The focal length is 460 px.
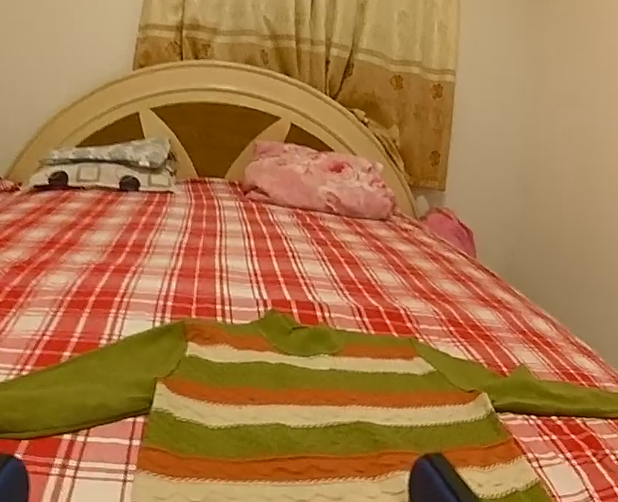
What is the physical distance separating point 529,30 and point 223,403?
2.493m

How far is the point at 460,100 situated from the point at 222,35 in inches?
45.92

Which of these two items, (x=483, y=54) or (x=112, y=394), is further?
(x=483, y=54)

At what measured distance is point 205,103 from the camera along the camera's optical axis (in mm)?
1854

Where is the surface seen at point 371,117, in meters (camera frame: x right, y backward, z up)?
(0.307, -2.065, 0.628)

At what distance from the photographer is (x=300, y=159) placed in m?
1.759

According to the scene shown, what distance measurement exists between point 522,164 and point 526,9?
0.881m

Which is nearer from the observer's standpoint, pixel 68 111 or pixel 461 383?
pixel 461 383

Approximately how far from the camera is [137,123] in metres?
1.813

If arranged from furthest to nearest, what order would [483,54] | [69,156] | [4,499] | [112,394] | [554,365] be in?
1. [483,54]
2. [69,156]
3. [554,365]
4. [112,394]
5. [4,499]

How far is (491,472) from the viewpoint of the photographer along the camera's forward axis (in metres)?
0.392

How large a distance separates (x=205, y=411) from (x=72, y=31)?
193.6 cm

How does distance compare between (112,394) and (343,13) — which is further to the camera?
(343,13)

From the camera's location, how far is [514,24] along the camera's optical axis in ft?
6.727

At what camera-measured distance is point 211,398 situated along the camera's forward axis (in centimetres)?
45.5

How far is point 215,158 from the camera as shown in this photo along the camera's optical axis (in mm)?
1923

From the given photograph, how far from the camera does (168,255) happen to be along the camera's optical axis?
901mm

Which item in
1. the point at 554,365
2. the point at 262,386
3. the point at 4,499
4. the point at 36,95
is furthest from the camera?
the point at 36,95

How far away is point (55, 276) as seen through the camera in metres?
0.706

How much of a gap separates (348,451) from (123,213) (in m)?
1.040

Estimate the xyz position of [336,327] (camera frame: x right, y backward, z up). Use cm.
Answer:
(4.5, -70.8, -11.8)

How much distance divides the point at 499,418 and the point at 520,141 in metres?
2.115

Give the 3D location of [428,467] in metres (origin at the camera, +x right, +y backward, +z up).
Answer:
(0.031, -0.098, -0.050)
